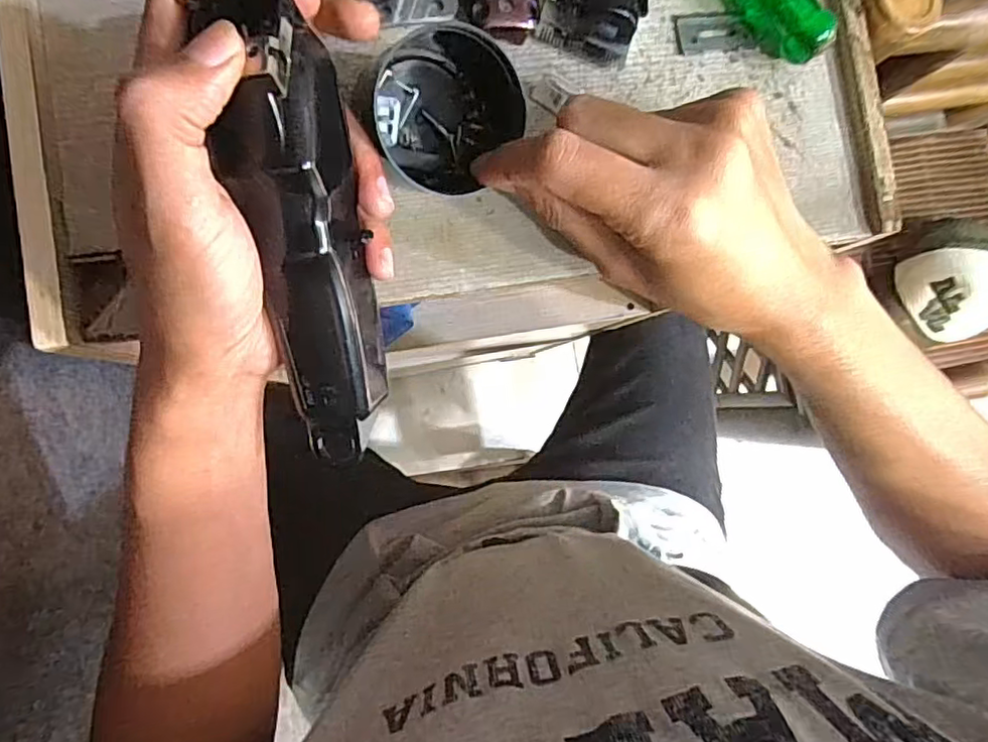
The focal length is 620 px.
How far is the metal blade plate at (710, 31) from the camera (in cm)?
30.7
